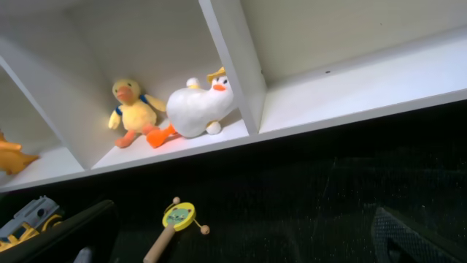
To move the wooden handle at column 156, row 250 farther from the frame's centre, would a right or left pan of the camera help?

Right.

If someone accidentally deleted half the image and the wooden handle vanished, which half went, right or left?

Left.

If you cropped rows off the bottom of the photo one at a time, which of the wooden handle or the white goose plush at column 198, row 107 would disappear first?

The wooden handle.

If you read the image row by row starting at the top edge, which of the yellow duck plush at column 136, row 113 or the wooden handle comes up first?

The yellow duck plush.

